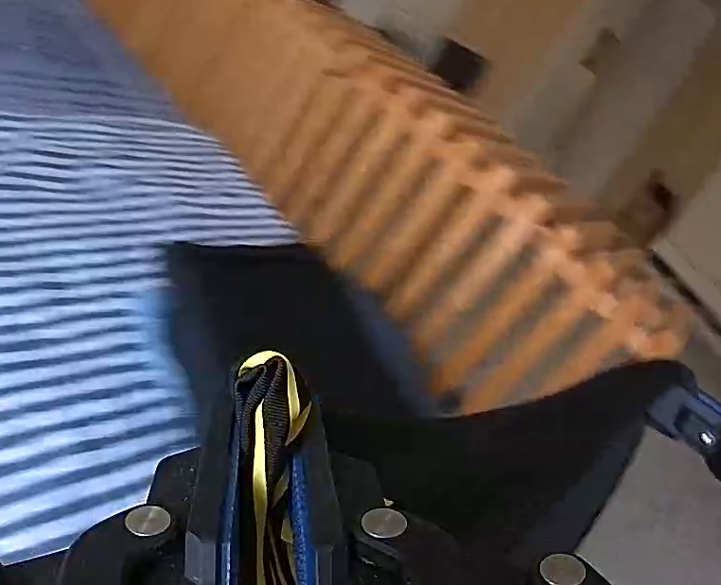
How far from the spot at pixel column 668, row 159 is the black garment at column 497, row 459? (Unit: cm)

480.0

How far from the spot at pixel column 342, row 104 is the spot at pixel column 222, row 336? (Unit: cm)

44.9

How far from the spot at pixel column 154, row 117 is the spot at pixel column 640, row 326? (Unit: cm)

79.0

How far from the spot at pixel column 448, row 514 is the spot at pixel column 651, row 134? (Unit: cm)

483.5

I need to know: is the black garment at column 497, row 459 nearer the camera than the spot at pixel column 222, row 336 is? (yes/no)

yes

